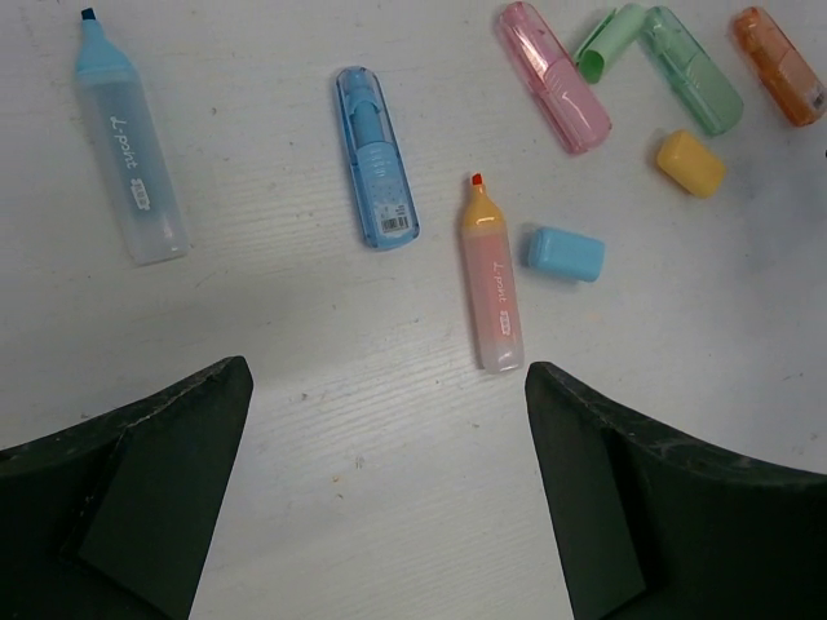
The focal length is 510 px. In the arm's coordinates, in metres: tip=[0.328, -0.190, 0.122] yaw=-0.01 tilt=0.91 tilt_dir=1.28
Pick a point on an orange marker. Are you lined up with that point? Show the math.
Orange marker: at (486, 251)
Where the gripper would land if lowered straight down: (323, 345)
Offset right in the picture ≈ 0.081 m
Offset up in the picture ≈ 0.046 m
Picture right, in the arm's axes = (cos(yaw), sin(yaw)) = (cos(-0.01), sin(-0.01)) = (1.000, -0.010)
Picture up, in the arm's axes = (-sin(yaw), cos(yaw)) = (0.010, 1.000)
Move = offset right × picture right + offset up × picture up = 0.081 × (1.000, -0.010) + 0.046 × (0.010, 1.000) = (0.081, 0.045) m
Target = tip + move = (0.328, -0.190) + (0.081, 0.045) = (0.409, -0.145) m
Length of the move = √(0.081² + 0.045²) = 0.093 m
Lined up (within 0.02 m)? 0.093 ≥ 0.02, so no
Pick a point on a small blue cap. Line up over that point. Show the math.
Small blue cap: at (566, 255)
Where the gripper would land if lowered straight down: (323, 345)
Offset right in the picture ≈ 0.125 m
Offset up in the picture ≈ 0.045 m
Picture right, in the arm's axes = (cos(yaw), sin(yaw)) = (cos(-0.01), sin(-0.01)) = (1.000, -0.010)
Picture up, in the arm's axes = (-sin(yaw), cos(yaw)) = (0.010, 1.000)
Move = offset right × picture right + offset up × picture up = 0.125 × (1.000, -0.010) + 0.045 × (0.010, 1.000) = (0.125, 0.044) m
Target = tip + move = (0.328, -0.190) + (0.125, 0.044) = (0.453, -0.146) m
Length of the move = √(0.125² + 0.044²) = 0.133 m
Lined up to begin with (within 0.02 m)? 0.133 ≥ 0.02, so no
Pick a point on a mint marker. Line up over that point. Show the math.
Mint marker: at (116, 110)
Where the gripper would land if lowered straight down: (323, 345)
Offset right in the picture ≈ -0.086 m
Offset up in the picture ≈ 0.099 m
Picture right, in the arm's axes = (cos(yaw), sin(yaw)) = (cos(-0.01), sin(-0.01)) = (1.000, -0.010)
Picture up, in the arm's axes = (-sin(yaw), cos(yaw)) = (0.010, 1.000)
Move = offset right × picture right + offset up × picture up = -0.086 × (1.000, -0.010) + 0.099 × (0.010, 1.000) = (-0.085, 0.100) m
Target = tip + move = (0.328, -0.190) + (-0.085, 0.100) = (0.243, -0.090) m
Length of the move = √((-0.085)² + 0.100²) = 0.131 m
Lined up to begin with (within 0.02 m)? 0.131 ≥ 0.02, so no
